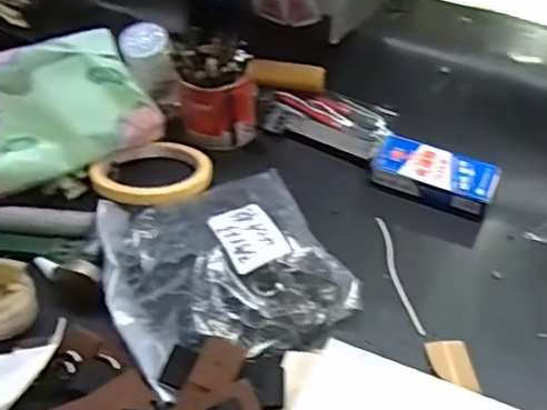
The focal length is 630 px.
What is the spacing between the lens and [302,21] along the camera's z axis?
0.58 m

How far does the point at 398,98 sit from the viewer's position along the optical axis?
1.879ft

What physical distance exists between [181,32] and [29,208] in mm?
202

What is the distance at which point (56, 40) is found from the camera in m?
0.53

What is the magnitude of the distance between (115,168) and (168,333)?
0.18m

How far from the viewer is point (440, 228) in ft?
1.69

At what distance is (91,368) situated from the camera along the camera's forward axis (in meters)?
0.41

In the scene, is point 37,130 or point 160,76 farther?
point 160,76

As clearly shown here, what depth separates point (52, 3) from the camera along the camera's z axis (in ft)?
1.97

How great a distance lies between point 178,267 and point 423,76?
282mm

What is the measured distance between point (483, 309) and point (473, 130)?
0.18 meters

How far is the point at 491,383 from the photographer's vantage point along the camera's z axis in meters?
0.41

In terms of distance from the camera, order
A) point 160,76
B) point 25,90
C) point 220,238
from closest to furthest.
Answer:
point 220,238, point 25,90, point 160,76

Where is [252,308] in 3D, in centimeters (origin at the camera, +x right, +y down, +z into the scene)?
(-1.3, 7.0, 43.0)

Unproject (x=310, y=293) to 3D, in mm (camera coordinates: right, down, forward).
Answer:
(27, 64, 447)

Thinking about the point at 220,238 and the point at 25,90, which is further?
the point at 25,90

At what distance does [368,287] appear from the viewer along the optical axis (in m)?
0.47

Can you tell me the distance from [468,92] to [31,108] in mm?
359

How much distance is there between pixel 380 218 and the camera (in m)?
0.52

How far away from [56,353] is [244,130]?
0.26m

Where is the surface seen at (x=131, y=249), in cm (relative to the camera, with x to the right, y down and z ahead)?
(-10.3, 3.4, 48.6)

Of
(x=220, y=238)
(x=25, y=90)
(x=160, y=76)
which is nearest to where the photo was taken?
(x=220, y=238)
